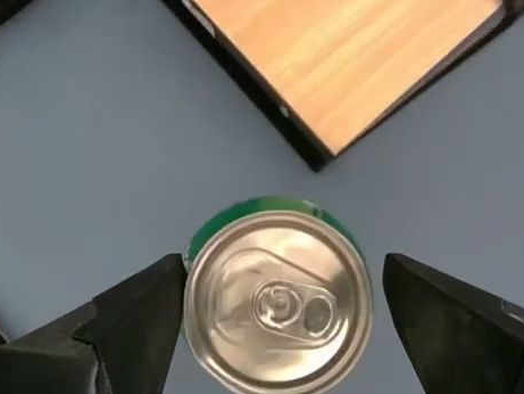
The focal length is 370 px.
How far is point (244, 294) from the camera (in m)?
0.10
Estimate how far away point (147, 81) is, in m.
0.22
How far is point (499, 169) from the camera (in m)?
0.23
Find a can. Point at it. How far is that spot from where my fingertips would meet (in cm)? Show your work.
Where the fingertips would meet: at (285, 272), depth ≈ 11.0 cm
Can: at (279, 288), depth ≈ 9.6 cm
Ahead = object depth - fingertip depth = 9.6 - 11.0 = -1.4 cm
Right of the fingertips ≈ -0.3 cm
Down from the fingertips ≈ 0.2 cm
Total distance = √(ahead² + right² + down²) = √((-1.4)² + (-0.3)² + 0.2²) = 1.4 cm
